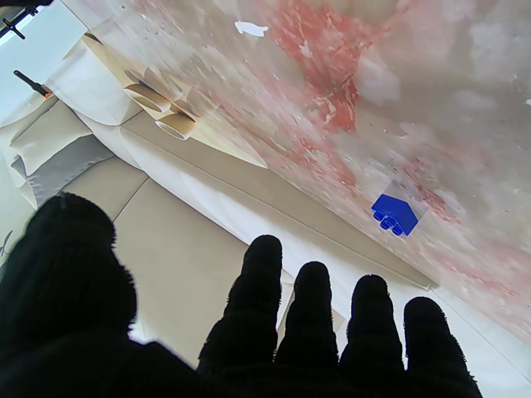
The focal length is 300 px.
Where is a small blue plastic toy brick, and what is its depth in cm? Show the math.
Position in the image: (391, 210)
Endpoints: (373, 205), (414, 225)
Size in pixels = √((414 − 373)² + (225 − 205)²) = 46 px
Actual size ≈ 4.1 cm
Depth = focal length × actual size ÷ size in pixels = 300 × 4.1 ÷ 46 = 26.7 cm
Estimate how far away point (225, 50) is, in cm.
26.7
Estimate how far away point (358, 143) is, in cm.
24.1
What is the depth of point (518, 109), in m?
0.123
